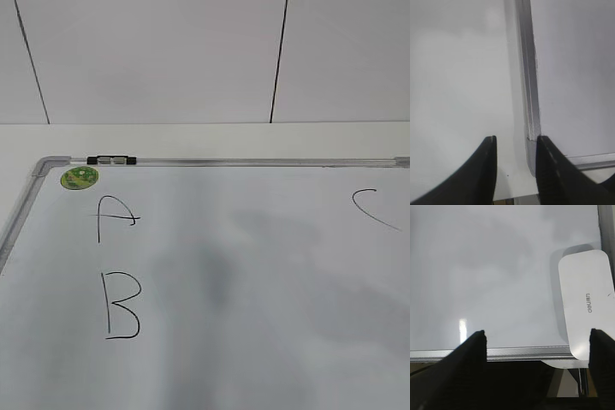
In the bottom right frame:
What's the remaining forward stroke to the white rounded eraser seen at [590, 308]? In the gripper's forward direction, the gap from the tips to the white rounded eraser seen at [590, 308] measures 11.7 centimetres.
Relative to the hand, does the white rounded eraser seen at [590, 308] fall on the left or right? Measured against the claw, the white rounded eraser seen at [590, 308] lies right.
